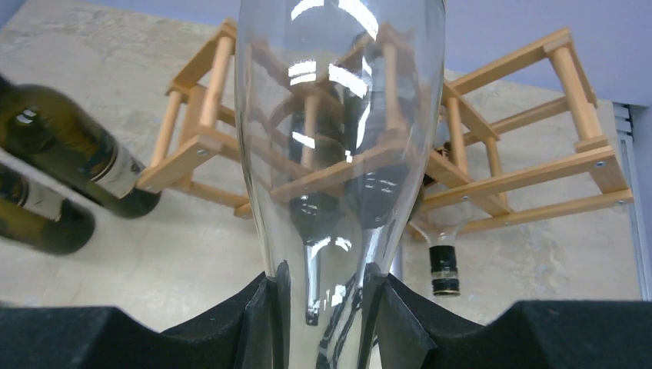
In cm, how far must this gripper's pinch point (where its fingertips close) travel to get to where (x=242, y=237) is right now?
33.6

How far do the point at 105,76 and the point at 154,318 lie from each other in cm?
42.5

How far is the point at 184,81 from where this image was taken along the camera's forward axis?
353 mm

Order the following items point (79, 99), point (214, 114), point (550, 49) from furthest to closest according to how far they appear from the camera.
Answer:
point (79, 99) → point (550, 49) → point (214, 114)

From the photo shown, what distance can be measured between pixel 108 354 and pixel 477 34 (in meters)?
0.612

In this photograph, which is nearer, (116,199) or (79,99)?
(116,199)

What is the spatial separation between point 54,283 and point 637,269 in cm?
78.0

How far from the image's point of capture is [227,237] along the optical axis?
0.458 metres

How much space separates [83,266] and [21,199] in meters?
0.131

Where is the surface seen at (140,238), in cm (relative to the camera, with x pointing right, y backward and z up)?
(-26.3, -45.5, -6.9)

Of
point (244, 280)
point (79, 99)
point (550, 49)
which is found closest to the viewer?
point (550, 49)

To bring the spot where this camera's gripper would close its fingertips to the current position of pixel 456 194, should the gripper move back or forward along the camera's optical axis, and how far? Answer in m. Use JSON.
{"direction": "forward", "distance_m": 0.164}

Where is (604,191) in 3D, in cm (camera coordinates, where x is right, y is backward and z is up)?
(26.0, -31.4, -0.3)

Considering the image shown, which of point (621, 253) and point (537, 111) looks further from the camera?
point (621, 253)

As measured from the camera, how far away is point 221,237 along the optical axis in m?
0.458

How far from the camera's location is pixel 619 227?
1.545ft

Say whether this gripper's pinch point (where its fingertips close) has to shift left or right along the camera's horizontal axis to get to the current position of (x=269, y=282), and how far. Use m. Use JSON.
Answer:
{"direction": "left", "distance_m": 0.019}

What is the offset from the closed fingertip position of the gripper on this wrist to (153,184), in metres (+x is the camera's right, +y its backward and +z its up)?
(-0.165, -0.164, 0.039)

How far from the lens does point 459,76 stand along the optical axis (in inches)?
23.37

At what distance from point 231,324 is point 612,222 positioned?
585 mm

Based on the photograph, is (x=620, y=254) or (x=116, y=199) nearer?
(x=116, y=199)

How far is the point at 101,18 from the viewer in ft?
2.064

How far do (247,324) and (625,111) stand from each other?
74.4cm

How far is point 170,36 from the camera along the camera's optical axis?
61.2 centimetres

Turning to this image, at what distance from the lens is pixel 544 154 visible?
519 mm

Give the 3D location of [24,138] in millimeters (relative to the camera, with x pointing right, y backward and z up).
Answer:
(-272, -292, 44)

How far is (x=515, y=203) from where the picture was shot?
0.487 meters
